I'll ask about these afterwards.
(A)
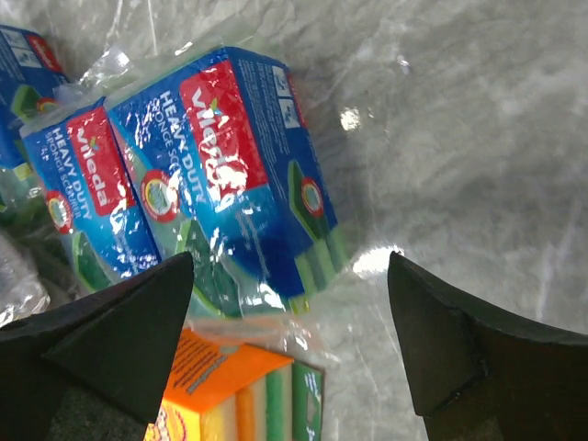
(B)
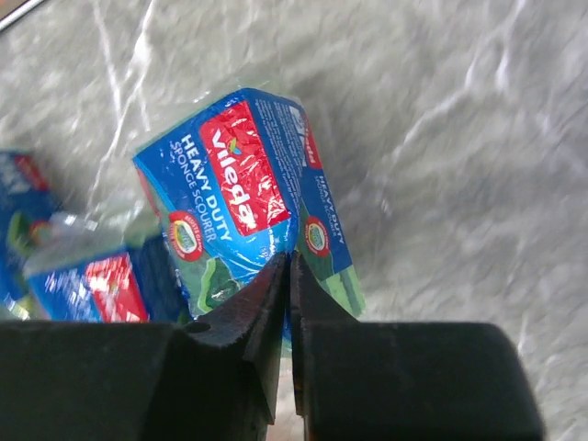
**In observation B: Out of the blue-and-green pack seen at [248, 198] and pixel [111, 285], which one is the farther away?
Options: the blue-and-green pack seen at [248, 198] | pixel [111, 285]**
pixel [111, 285]

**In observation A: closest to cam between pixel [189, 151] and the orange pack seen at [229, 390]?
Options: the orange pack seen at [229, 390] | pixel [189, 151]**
pixel [189, 151]

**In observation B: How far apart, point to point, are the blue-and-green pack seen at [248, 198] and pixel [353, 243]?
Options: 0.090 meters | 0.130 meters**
0.090 meters

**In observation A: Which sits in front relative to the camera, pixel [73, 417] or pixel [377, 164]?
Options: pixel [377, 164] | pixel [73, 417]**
pixel [73, 417]

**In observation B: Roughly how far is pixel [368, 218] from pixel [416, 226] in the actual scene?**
0.028 meters

